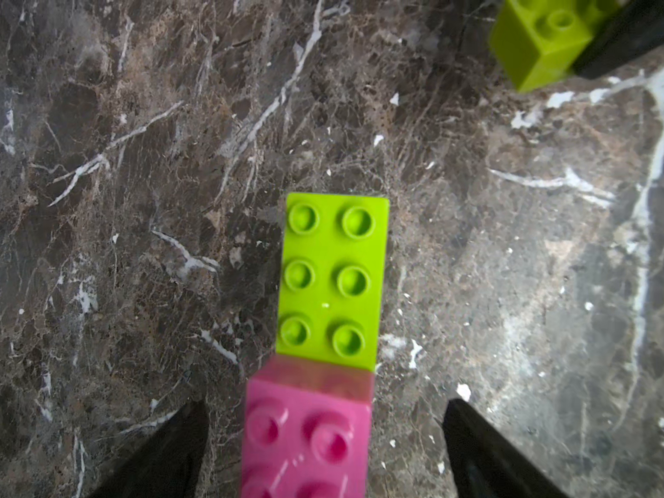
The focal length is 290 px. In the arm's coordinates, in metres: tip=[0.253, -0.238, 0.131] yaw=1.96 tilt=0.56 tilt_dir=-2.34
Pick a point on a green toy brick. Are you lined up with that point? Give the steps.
Green toy brick: pixel (332, 275)
Going straight down, the gripper lands at: (320, 412)
Offset right in the image ≈ 0.007 m
Offset up in the image ≈ 0.043 m
Image right, in the arm's axes = (cos(yaw), sin(yaw)) = (cos(1.96), sin(1.96)) = (-0.379, 0.925)
Image up, in the arm's axes = (-sin(yaw), cos(yaw)) = (-0.925, -0.379)
Move = offset right * image right + offset up * image up = 0.007 * (-0.379, 0.925) + 0.043 * (-0.925, -0.379) = (-0.042, -0.010) m
New position = tip + move = (0.253, -0.238) + (-0.042, -0.010) = (0.211, -0.248) m
Length of the move = sqrt((-0.042)^2 + (-0.010)^2) = 0.043 m
Lined up (within 0.02 m)? 0.043 >= 0.02, so no
